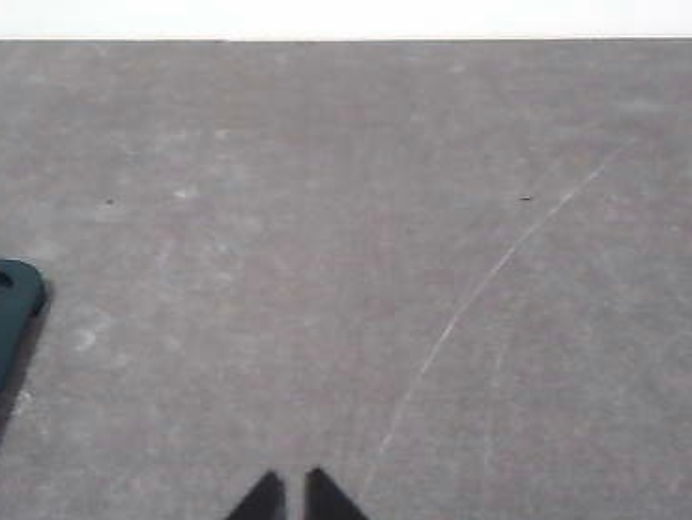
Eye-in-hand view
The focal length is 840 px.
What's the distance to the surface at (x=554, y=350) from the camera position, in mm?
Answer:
The distance between the lens and the surface at (x=554, y=350) is 347 millimeters.
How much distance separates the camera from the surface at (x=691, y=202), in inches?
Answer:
Relative to the camera, the surface at (x=691, y=202) sits at a depth of 18.3 inches.
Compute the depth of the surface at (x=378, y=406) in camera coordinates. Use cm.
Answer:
The surface at (x=378, y=406) has a depth from the camera of 31.2 centimeters.
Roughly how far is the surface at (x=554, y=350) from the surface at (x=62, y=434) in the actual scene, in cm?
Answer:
Straight-line distance, the surface at (x=554, y=350) to the surface at (x=62, y=434): 19.4 centimeters.
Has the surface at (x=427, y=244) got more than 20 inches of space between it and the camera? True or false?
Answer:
False
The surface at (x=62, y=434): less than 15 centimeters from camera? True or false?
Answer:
False
